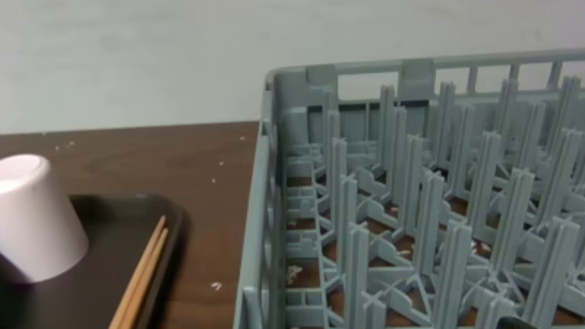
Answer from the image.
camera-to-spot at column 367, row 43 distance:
568 mm
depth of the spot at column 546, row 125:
471 mm
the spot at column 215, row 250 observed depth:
383 mm
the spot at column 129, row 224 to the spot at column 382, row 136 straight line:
251 mm
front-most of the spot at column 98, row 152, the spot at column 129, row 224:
The spot at column 129, row 224
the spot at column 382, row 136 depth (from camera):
467 mm
